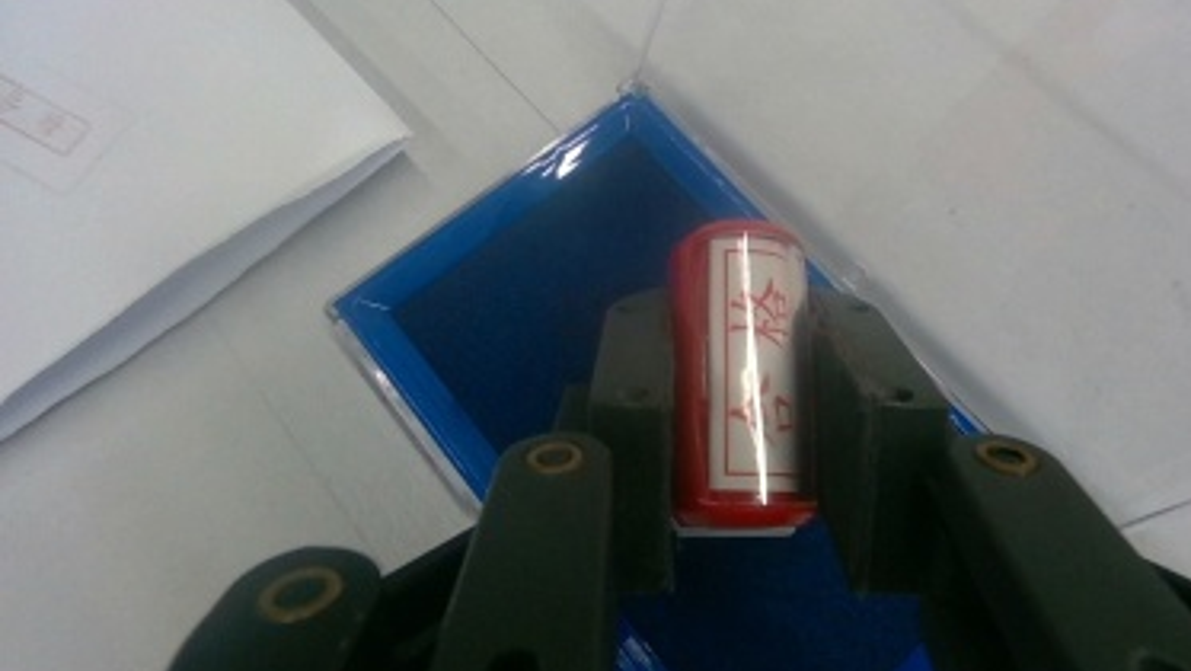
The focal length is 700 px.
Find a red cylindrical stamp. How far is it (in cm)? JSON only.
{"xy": [739, 276], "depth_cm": 9.4}
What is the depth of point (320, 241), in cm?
16.4
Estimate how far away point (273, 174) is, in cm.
15.2
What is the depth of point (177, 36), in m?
0.165
